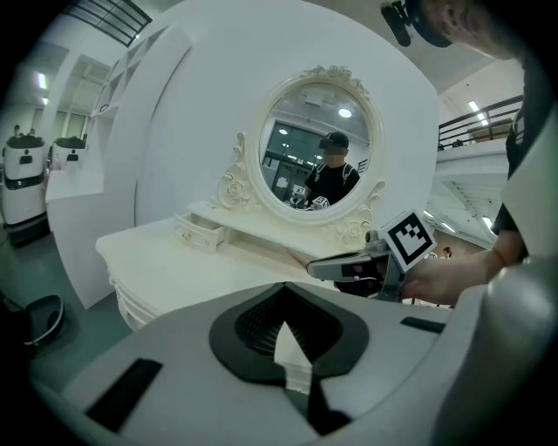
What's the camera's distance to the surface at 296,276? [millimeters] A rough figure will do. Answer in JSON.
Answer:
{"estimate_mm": 417}
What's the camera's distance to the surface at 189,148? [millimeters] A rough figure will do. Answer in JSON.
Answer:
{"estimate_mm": 526}
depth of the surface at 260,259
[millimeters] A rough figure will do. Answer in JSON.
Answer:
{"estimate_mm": 452}
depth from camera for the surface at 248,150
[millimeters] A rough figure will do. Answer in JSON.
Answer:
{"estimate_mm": 473}
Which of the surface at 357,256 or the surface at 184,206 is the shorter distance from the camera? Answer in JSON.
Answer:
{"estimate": "surface at 357,256"}
